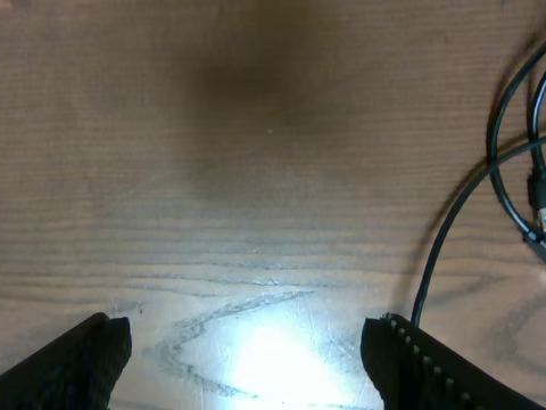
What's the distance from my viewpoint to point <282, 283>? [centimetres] 22.8 centimetres.
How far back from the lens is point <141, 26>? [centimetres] 21.2 centimetres.
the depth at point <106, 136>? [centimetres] 21.5 centimetres.
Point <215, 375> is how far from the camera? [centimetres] 22.9 centimetres.
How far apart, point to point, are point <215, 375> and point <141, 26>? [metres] 0.217 metres.
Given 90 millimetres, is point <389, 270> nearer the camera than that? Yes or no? No.
